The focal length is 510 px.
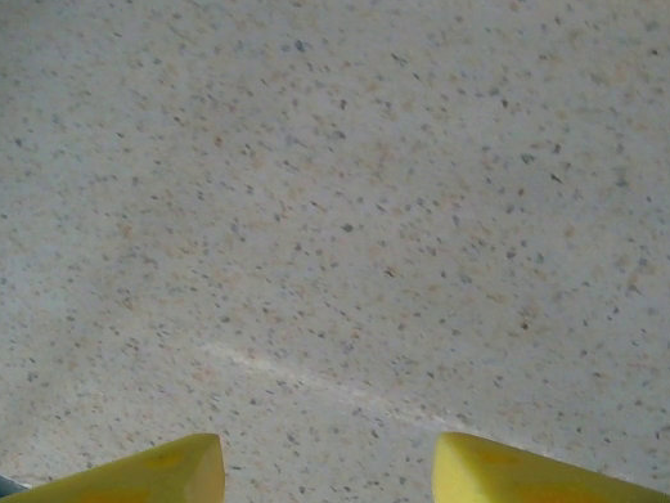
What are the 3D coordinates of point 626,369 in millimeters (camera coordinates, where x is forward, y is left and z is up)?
(179, -104, -42)

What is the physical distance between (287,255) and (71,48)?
0.472 feet

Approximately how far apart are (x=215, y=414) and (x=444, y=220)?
0.451ft

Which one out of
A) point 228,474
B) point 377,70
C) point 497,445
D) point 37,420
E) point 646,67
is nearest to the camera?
point 497,445

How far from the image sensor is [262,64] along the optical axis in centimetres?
20.8

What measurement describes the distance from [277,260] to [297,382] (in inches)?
2.14

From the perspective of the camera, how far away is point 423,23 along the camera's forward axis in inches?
7.39

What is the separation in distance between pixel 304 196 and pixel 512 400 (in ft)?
0.38

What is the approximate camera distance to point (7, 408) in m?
0.27

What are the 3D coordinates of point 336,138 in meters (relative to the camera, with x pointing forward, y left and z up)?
(0.202, 0.000, 0.045)

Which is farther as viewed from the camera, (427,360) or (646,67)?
(427,360)

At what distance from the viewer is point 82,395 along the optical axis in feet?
0.84

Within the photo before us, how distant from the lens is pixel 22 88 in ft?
0.81

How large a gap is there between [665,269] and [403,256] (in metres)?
0.09

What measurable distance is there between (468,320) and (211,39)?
6.16 inches

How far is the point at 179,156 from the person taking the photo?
0.22 m

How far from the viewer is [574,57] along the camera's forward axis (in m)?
0.17

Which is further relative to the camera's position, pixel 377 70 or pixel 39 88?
pixel 39 88

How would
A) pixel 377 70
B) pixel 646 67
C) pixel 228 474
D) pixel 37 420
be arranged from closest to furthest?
pixel 646 67 < pixel 377 70 < pixel 228 474 < pixel 37 420

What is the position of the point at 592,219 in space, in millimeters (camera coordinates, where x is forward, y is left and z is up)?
(178, -90, 11)

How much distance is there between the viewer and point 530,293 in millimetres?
186

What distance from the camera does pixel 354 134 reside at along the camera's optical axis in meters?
0.20

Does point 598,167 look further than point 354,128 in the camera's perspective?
No
